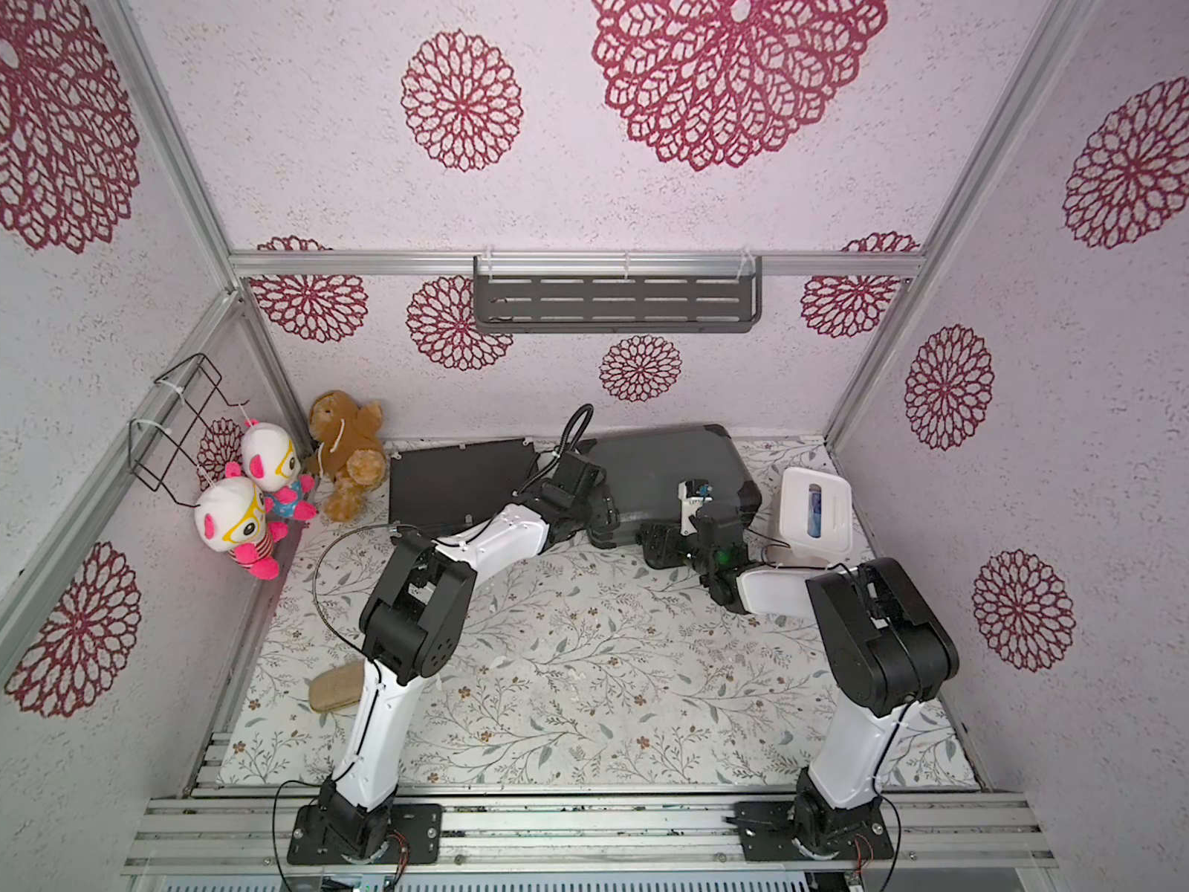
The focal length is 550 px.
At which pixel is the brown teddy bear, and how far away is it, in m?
(347, 433), 1.118 m
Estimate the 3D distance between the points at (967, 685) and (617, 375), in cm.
81.3
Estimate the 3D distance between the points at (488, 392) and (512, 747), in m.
0.702
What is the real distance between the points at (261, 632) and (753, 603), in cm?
81.5
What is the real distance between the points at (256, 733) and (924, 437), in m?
1.229
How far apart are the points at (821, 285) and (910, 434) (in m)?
0.324
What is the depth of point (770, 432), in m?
1.283
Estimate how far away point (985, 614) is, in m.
0.861
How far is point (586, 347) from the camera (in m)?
1.106
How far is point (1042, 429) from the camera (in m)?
0.755
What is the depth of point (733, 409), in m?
1.236
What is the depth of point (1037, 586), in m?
0.771
